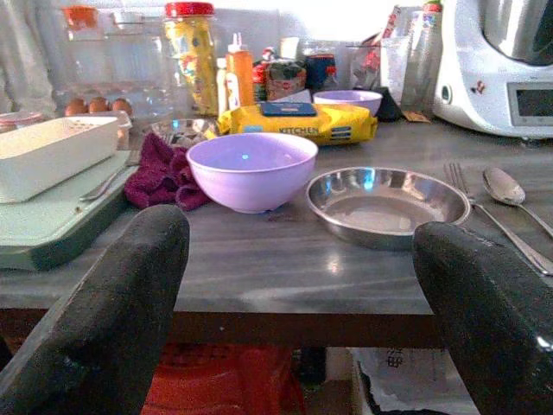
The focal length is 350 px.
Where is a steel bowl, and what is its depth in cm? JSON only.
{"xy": [384, 203], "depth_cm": 37.2}
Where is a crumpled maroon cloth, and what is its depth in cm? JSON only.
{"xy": [160, 168], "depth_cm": 42.2}
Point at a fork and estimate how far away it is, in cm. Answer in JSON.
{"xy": [524, 249], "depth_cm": 30.1}
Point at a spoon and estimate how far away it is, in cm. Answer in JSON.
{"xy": [510, 186], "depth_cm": 39.3}
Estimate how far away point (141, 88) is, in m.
0.803
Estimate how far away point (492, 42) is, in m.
0.641
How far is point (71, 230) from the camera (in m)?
0.313
